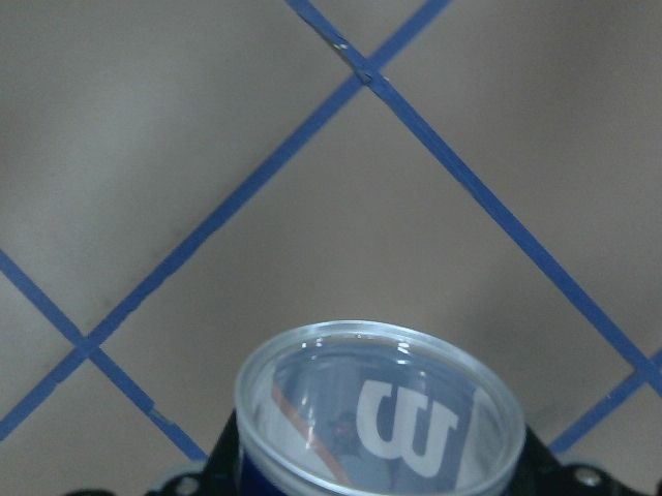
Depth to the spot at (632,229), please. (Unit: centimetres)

28.8 cm.

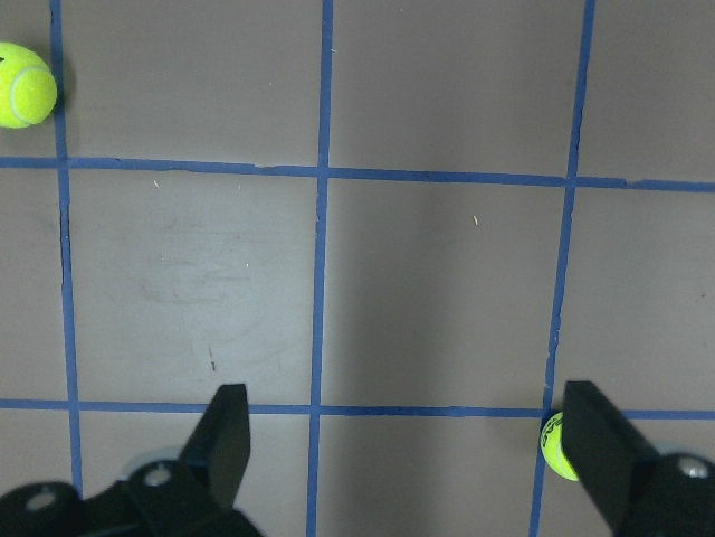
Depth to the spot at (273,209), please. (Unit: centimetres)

48.9 cm.

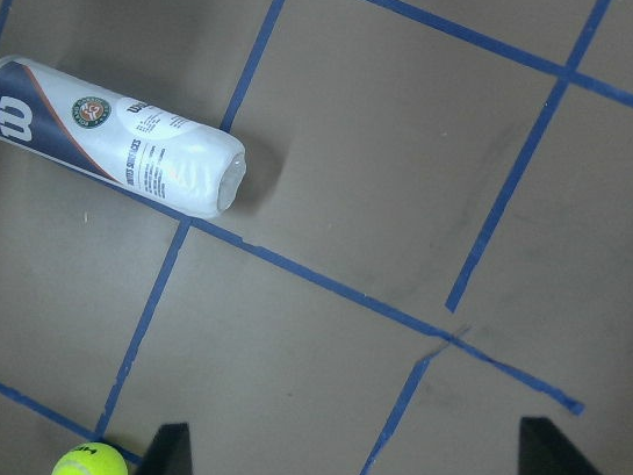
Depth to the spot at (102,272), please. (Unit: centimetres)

49.5 cm.

